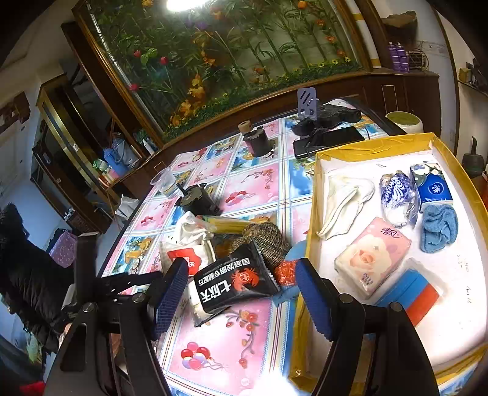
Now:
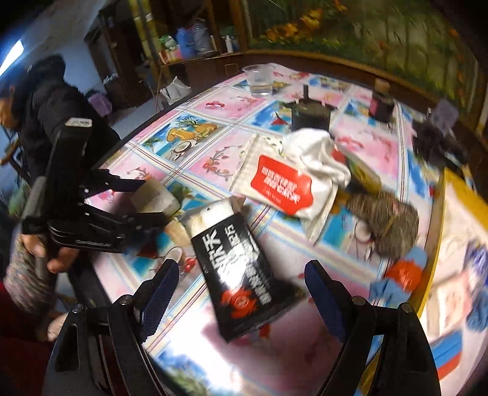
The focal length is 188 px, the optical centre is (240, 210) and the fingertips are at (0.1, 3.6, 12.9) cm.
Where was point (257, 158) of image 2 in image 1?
[167, 255]
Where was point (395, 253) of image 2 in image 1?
[268, 265]
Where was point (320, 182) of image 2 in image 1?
[199, 245]
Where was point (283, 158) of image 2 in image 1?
[178, 246]
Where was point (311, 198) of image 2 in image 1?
[199, 257]
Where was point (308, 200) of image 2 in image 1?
[199, 260]
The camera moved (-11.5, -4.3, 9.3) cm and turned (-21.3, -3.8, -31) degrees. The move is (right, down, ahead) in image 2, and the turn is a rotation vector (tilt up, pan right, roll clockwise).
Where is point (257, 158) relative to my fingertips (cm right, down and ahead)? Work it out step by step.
Match in image 1: (167, 255)
Lens distortion: too large to triangulate
Depth: about 20.7 cm
Right of the camera: about 1.9 cm
Down from the camera: about -5.9 cm
Offset = (right, down, depth) - fingertips = (1.9, -5.9, 20.7) - (0.1, 3.6, 12.9) = (1.8, -9.5, 7.8) cm
Between the fingers? no
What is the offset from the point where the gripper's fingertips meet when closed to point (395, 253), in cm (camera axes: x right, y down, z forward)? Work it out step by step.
Match in image 1: (268, 265)
Lens distortion: too large to triangulate
Depth: about 12.6 cm
Right of the camera: about 14.3 cm
Down from the camera: about 4.0 cm
Offset = (right, down, depth) - fingertips = (14.3, 4.0, 12.6) - (0.1, 3.6, 12.9) = (14.2, 0.4, -0.3) cm
Between the fingers? no
